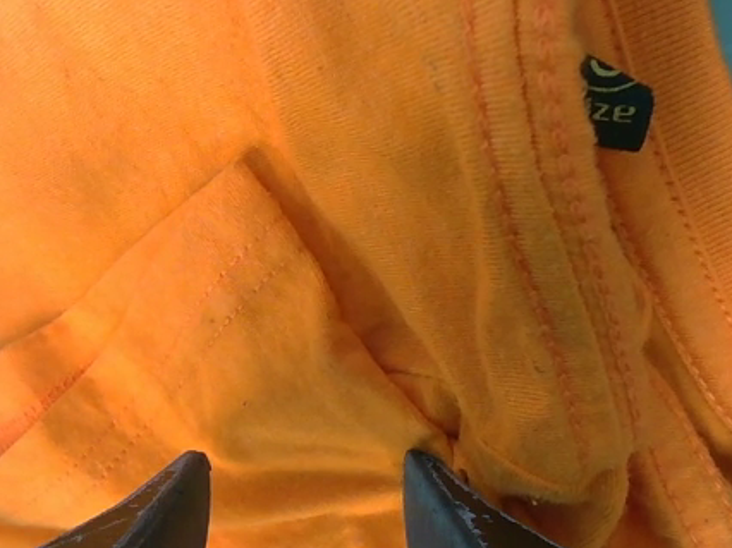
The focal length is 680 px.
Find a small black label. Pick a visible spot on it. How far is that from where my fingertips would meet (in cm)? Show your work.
Where the fingertips would meet: pixel (305, 464), depth ≈ 14.9 cm
Small black label: pixel (619, 102), depth ≈ 9.7 cm
Forward = object depth - fingertip depth = 9.7 - 14.9 = -5.2 cm
Right of the fingertips ≈ 4.7 cm
Down from the fingertips ≈ -6.0 cm
Straight-line distance = sqrt(forward^2 + right^2 + down^2) = sqrt((-5.2)^2 + 4.7^2 + (-6.0)^2) = 9.2 cm
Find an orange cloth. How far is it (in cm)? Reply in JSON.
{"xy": [286, 217], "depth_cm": 12.3}
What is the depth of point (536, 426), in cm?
10.6
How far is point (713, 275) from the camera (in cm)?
10.7
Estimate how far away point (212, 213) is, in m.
0.127
